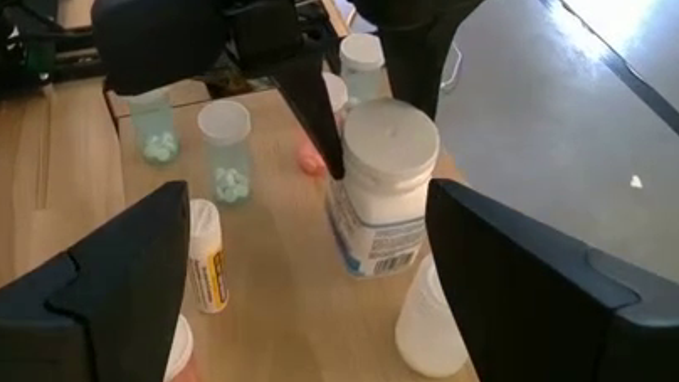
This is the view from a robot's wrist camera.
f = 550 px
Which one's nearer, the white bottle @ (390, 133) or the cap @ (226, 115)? The nearer one is the white bottle.
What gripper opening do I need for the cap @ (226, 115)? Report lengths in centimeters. Roughly 2.5 cm.
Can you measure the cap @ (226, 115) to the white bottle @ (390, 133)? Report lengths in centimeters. It's about 9.3 cm.
